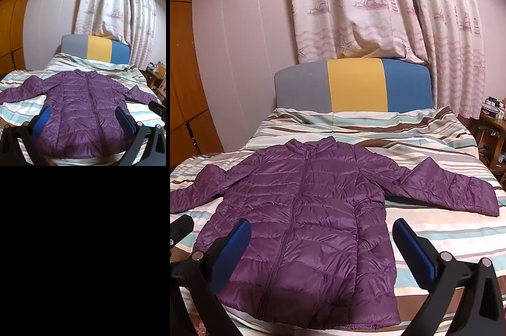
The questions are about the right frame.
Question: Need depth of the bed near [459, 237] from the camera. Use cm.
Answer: It's 30cm away.

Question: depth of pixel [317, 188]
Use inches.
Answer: Somewhere near 18in.

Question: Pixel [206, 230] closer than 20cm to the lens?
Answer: No.

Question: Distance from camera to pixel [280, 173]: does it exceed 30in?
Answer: No.

